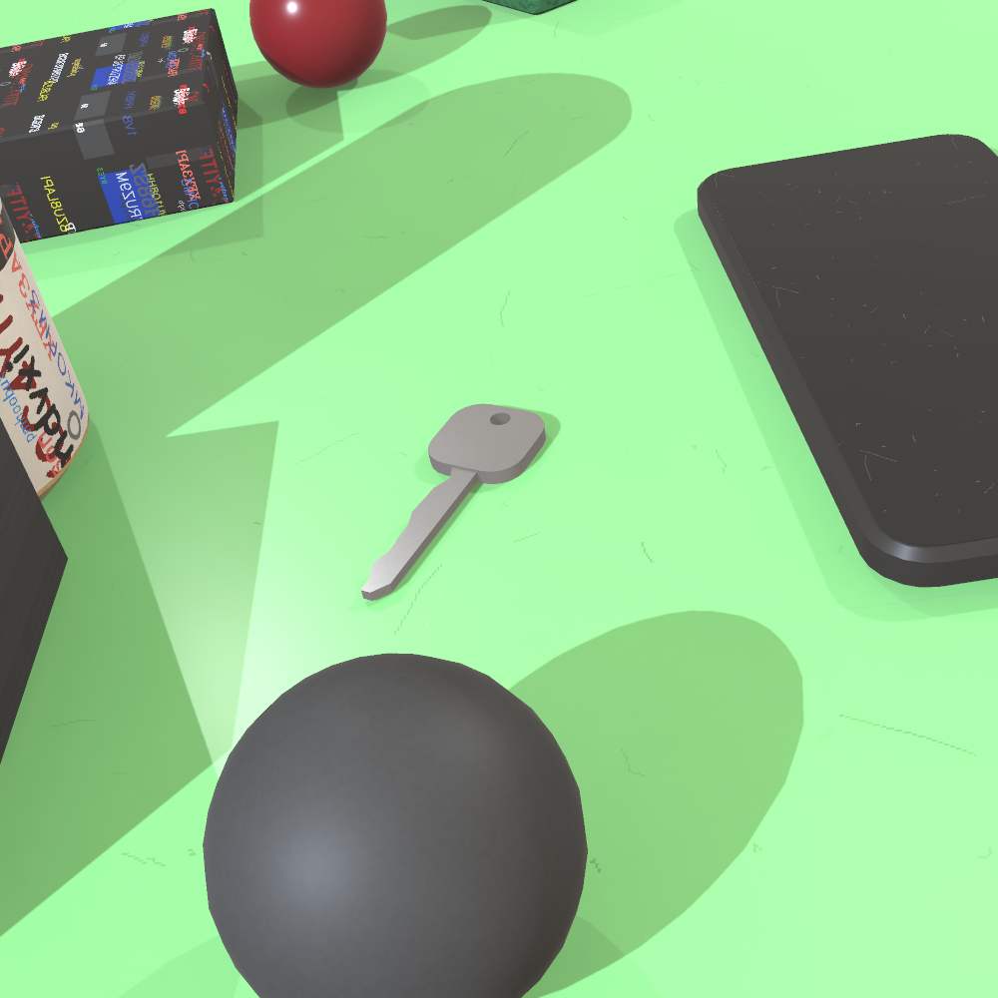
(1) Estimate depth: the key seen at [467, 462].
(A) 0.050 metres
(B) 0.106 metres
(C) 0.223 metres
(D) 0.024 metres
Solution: C
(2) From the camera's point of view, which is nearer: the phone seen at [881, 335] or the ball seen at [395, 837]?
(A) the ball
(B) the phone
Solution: A
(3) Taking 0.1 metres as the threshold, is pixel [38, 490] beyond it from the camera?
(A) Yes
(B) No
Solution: A
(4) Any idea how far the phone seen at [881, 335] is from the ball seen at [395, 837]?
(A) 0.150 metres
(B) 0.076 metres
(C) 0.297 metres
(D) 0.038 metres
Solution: A
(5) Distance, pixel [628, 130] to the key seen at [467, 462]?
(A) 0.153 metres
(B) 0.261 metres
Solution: A
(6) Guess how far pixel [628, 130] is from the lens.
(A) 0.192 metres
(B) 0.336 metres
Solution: B
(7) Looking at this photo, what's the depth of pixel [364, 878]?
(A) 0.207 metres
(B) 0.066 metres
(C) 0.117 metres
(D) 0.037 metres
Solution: C
